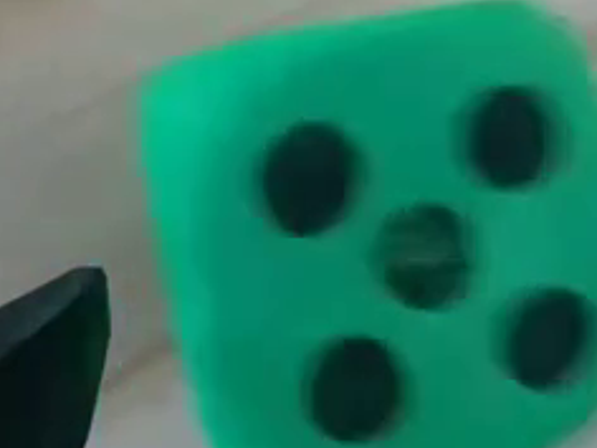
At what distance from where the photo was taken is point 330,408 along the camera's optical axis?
4.74 inches

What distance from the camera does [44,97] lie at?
0.192 metres

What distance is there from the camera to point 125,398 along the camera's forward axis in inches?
8.01

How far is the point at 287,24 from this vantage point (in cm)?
19.8

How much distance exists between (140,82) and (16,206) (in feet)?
0.135

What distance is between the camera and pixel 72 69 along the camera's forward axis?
0.630 ft

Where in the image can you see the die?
(393, 249)

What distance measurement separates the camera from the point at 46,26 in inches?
7.49

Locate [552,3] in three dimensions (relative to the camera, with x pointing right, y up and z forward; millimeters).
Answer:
(66, 57, 208)

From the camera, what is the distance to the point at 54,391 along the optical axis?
0.298 ft

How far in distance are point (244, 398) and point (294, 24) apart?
109 millimetres

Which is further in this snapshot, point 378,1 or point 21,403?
point 378,1

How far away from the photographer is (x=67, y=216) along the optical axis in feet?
0.644

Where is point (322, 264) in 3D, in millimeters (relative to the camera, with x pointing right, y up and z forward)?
(3, -5, 115)

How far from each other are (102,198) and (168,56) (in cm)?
3.7
